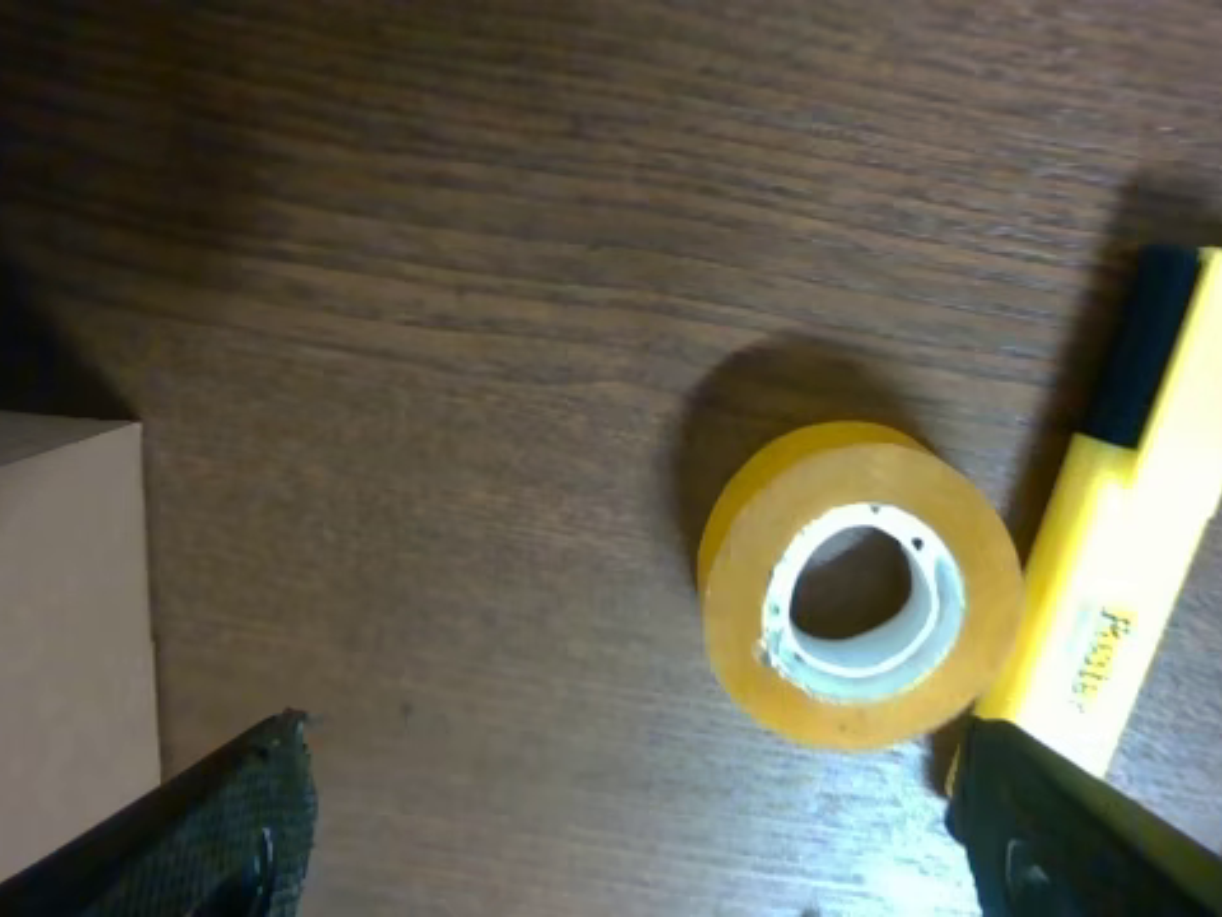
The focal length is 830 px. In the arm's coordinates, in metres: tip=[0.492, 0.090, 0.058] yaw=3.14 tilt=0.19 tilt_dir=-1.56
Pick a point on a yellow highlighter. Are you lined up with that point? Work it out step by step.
Yellow highlighter: pixel (1149, 459)
Where the gripper would land: (644, 556)
Gap right in the image ≈ 0.084 m
Gap up in the image ≈ 0.023 m
Image right, in the arm's axes = (cos(yaw), sin(yaw)) = (cos(3.14), sin(3.14)) = (-1.000, 0.002)
Image up, in the arm's axes = (-sin(yaw), cos(yaw)) = (-0.002, -1.000)
Move = gap right × image right + gap up × image up = 0.084 × (-1.000, 0.002) + 0.023 × (-0.002, -1.000) = (-0.084, -0.023) m
Target = tip + move = (0.492, 0.090) + (-0.084, -0.023) = (0.408, 0.067) m
Distance to move = √((-0.084)² + (-0.023)²) = 0.087 m
Lined up (within 0.02 m)? 0.087 ≥ 0.02, so no
